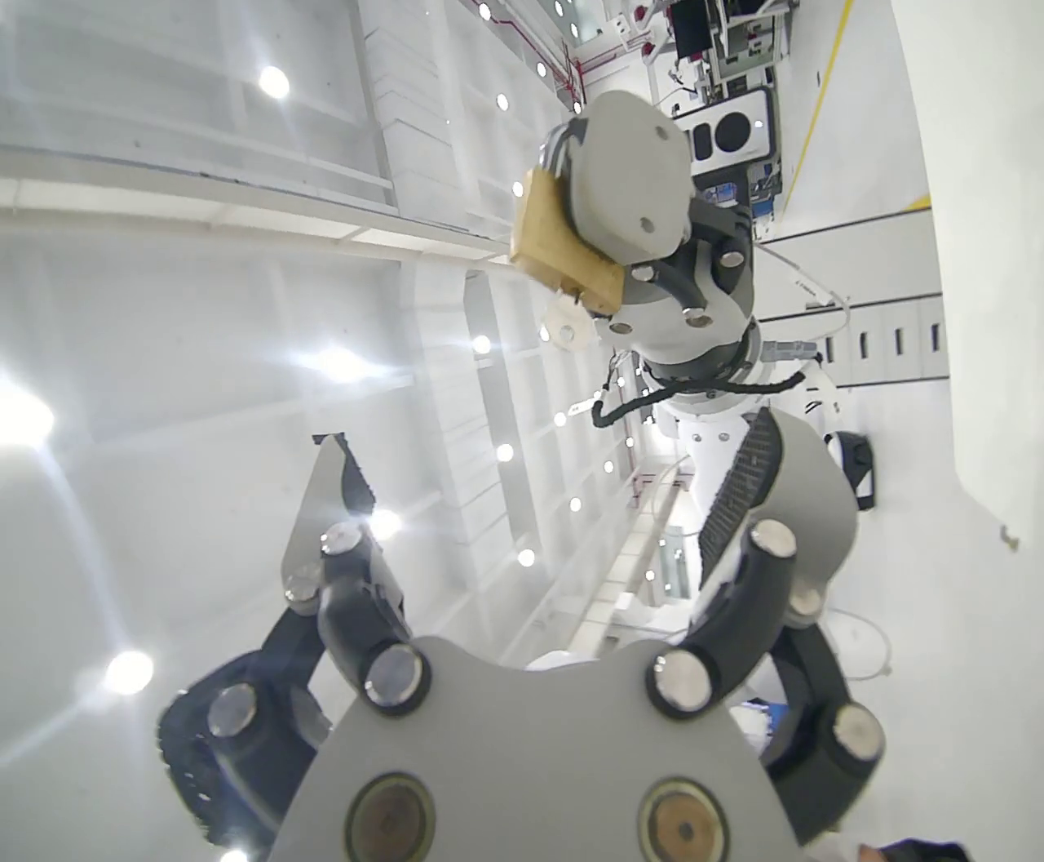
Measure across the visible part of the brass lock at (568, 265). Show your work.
Real span ~ 5.6 cm
Edge pixels: (520, 200), (604, 314)
Apparent span = sqrt((604 - 520)**2 + (314 - 200)**2) = 142 px
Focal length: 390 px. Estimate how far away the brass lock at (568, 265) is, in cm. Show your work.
Distance from the camera = focal length * real span / apparent span = 390 * 5.6 / 142 = 15.4 cm
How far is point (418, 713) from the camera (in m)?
0.061
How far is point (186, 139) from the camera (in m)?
2.592
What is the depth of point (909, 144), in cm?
167.4
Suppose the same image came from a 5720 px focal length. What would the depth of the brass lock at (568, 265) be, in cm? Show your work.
Distance from the camera = focal length * real span / apparent span = 5720 * 5.6 / 142 = 225.6 cm
